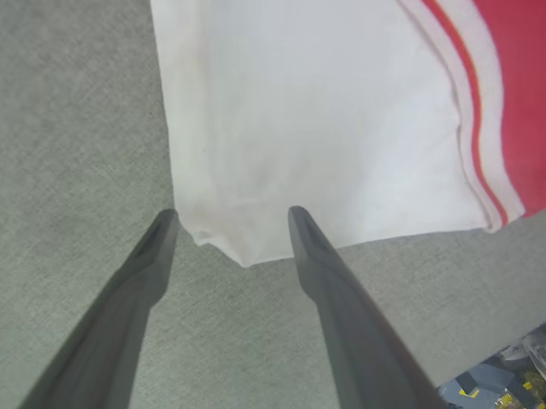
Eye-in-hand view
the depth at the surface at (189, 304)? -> The scene depth at the surface at (189, 304) is 139 mm.
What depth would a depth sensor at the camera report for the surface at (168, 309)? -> The distance between the lens and the surface at (168, 309) is 139 mm.
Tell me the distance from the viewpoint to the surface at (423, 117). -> Relative to the camera, the surface at (423, 117) sits at a depth of 120 mm.
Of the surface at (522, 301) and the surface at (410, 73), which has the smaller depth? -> Of the surface at (410, 73) and the surface at (522, 301), the one nearer the lens is the surface at (410, 73).
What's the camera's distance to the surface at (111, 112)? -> Looking through the camera, the surface at (111, 112) is about 108 mm away.
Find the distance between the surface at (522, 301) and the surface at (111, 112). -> A straight line from the surface at (522, 301) to the surface at (111, 112) would be 237 mm long.
